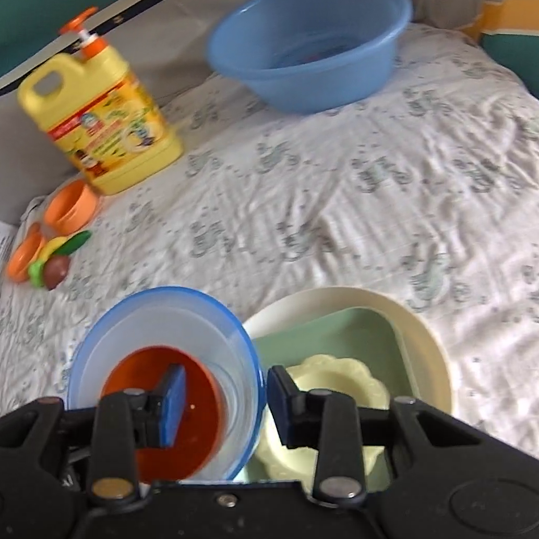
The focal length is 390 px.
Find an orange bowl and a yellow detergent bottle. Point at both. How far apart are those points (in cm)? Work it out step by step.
Orange bowl: pixel (78, 201), depth ≈ 53.9 cm
Yellow detergent bottle: pixel (90, 104), depth ≈ 44.2 cm
Offset in the image plane ≈ 11.7 cm
Depth offset = 53.9 − 44.2 = 9.7 cm
Straight-line distance = √(offset in the image plane² + depth offset²) = √(11.7² + 9.7²) = 15.2 cm
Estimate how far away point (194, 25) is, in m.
0.522
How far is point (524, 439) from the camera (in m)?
0.177
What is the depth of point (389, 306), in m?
0.257
